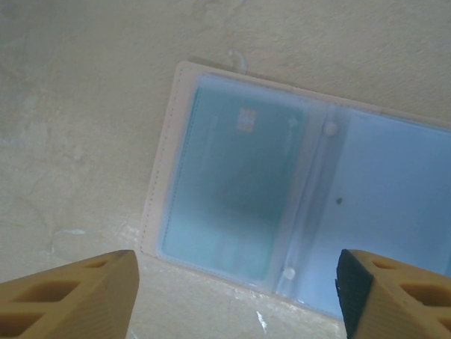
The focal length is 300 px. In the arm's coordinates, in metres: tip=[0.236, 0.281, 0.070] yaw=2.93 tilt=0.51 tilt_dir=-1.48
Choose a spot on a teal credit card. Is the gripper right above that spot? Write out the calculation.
Teal credit card: pixel (225, 182)
Spot straight below the gripper: (257, 227)
Error right in the image ≈ -0.016 m
Error up in the image ≈ 0.022 m
Image right, in the arm's axes = (cos(yaw), sin(yaw)) = (cos(2.93), sin(2.93)) = (-0.978, 0.210)
Image up, in the arm's axes = (-sin(yaw), cos(yaw)) = (-0.210, -0.978)
Move = error right × image right + error up × image up = -0.016 × (-0.978, 0.210) + 0.022 × (-0.210, -0.978) = (0.011, -0.025) m
Target = tip + move = (0.236, 0.281) + (0.011, -0.025) = (0.247, 0.256) m
Length of the move = √(0.011² + (-0.025)²) = 0.027 m
Lined up (within 0.02 m)? 0.027 ≥ 0.02, so no
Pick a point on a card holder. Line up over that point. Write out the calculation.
Card holder: pixel (162, 188)
Spot straight below the gripper: (257, 227)
Error right in the image ≈ -0.051 m
Error up in the image ≈ 0.018 m
Image right, in the arm's axes = (cos(yaw), sin(yaw)) = (cos(2.93), sin(2.93)) = (-0.978, 0.210)
Image up, in the arm's axes = (-sin(yaw), cos(yaw)) = (-0.210, -0.978)
Move = error right × image right + error up × image up = -0.051 × (-0.978, 0.210) + 0.018 × (-0.210, -0.978) = (0.046, -0.028) m
Target = tip + move = (0.236, 0.281) + (0.046, -0.028) = (0.282, 0.253) m
Length of the move = √(0.046² + (-0.028)²) = 0.054 m
Lined up before moving (within 0.02 m)? 0.054 ≥ 0.02, so no
